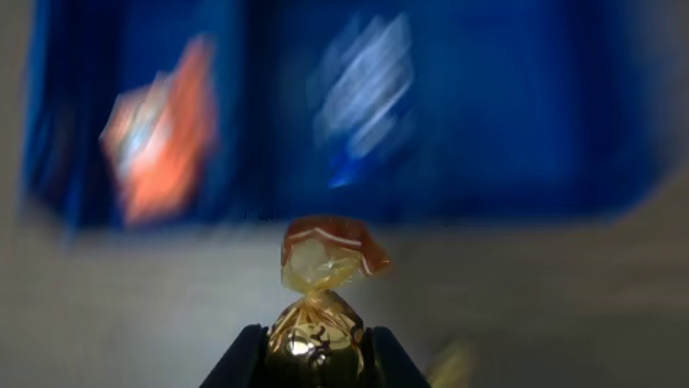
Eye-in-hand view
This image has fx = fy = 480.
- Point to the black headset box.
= Black headset box not found.
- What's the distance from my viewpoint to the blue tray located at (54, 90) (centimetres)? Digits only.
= 24.2
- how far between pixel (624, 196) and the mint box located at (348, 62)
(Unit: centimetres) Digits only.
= Not visible.
